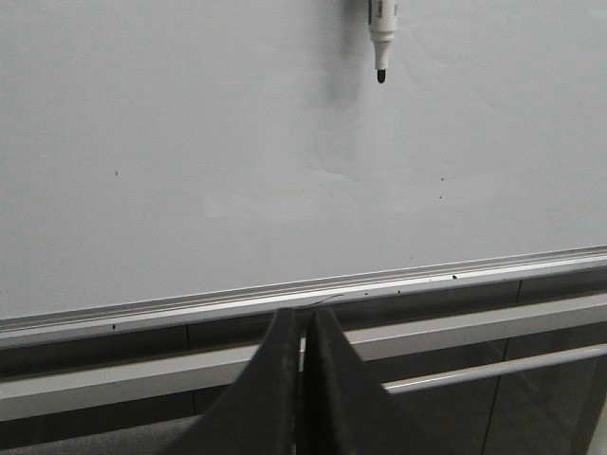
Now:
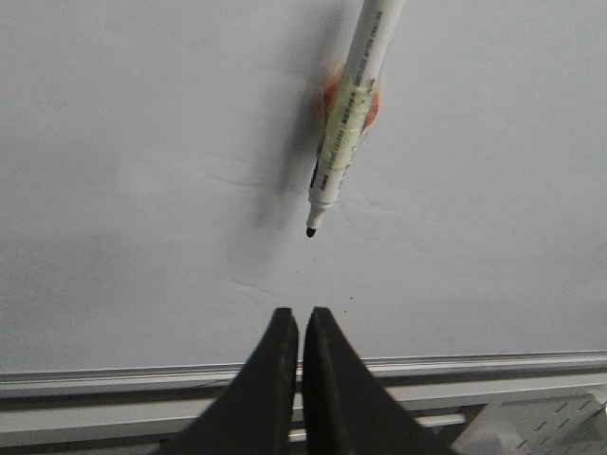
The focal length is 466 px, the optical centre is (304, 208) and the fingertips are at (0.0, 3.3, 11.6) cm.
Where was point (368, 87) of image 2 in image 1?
out of view
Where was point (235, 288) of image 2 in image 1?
[327, 179]
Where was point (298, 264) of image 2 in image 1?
[380, 141]
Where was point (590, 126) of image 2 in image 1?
out of view
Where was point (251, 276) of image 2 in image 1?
[339, 162]
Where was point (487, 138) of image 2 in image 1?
out of view
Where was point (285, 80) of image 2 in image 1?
out of view
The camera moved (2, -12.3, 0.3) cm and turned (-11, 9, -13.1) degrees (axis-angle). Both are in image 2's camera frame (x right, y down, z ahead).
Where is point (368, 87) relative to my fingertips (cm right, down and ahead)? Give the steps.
In image 1: out of view, so can't triangulate
Depth by eye ≈ 19.2 cm
Right of the camera = (x - centre x) × depth / focal length = (368 - 304) × 19.2 / 466 = 2.6 cm
Down from the camera = (y - centre y) × depth / focal length = (87 - 208) × 19.2 / 466 = -5.0 cm
From the fingertips = (right, down, depth) - fingertips = (2.6, -5.0, 19.2) - (0.0, 3.3, 11.6) = (2.6, -8.3, 7.6) cm
Between the fingers? no
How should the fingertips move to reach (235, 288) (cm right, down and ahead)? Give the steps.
In image 1: (327, 179)
Lens distortion: small
With the camera's turn undone = (327, 179) rotated by (11, -9, 13.1) degrees = (270, 85)
Shift in y = 85 - 288 = -203 px
Pixels from centre = 85 - 208 = -123 px
Depth = (focal length × move down - pixels from centre × move ahead) / shift = (466 × (-12.3) - (-123) × 0.3) / (-203) = (-5731.8 - (-36.9)) / (-203) = -5694.9 / (-203) = 28.1 cm
Right of the camera = (x - centre x) × depth / focal length = (235 - 304) × 28.1 / 466 = -4.2 cm
Down from the camera = (y - centre y) × depth / focal length = (288 - 208) × 28.1 / 466 = 4.8 cm
From the fingertips = (right, down, depth) - fingertips = (-4.2, 4.8, 28.1) - (0.0, 3.3, 11.6) = (-4.2, 1.5, 16.5) cm
Between the fingers? no
